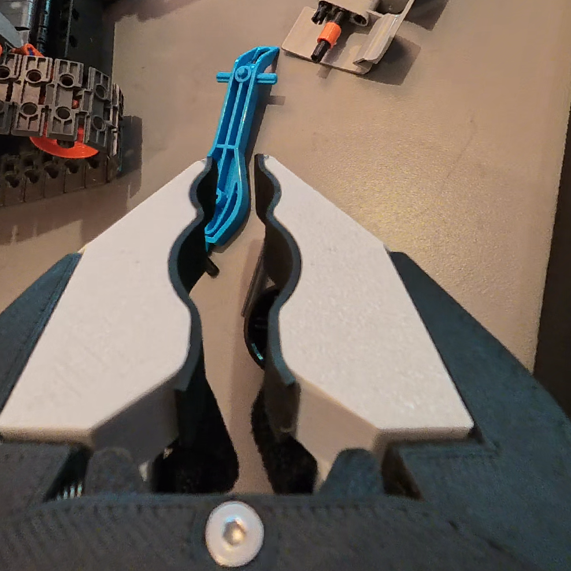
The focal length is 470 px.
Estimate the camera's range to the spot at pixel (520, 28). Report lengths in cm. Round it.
17
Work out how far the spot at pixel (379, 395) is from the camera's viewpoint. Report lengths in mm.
73
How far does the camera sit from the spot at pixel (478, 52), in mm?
177
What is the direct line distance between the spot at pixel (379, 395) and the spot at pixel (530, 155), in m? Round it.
0.13
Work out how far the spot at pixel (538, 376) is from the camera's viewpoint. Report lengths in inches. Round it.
6
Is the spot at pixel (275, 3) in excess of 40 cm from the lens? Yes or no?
no
